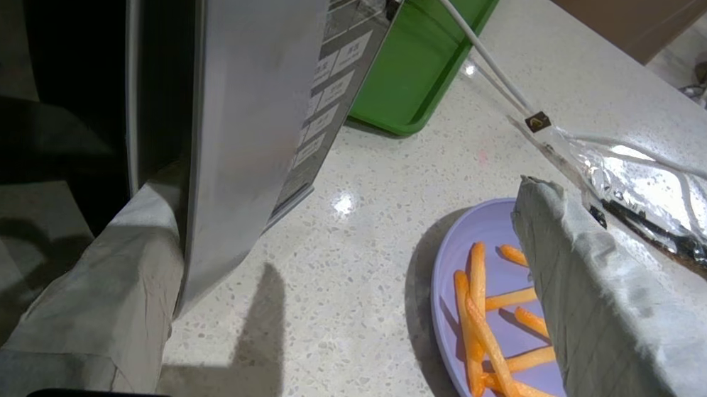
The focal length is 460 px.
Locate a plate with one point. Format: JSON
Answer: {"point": [500, 322]}
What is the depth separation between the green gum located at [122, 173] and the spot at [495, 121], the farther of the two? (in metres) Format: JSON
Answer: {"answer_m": null}
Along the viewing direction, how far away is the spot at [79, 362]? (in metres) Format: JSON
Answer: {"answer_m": 0.065}
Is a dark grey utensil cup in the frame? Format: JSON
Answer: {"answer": false}
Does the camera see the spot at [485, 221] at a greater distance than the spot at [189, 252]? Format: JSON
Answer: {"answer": true}
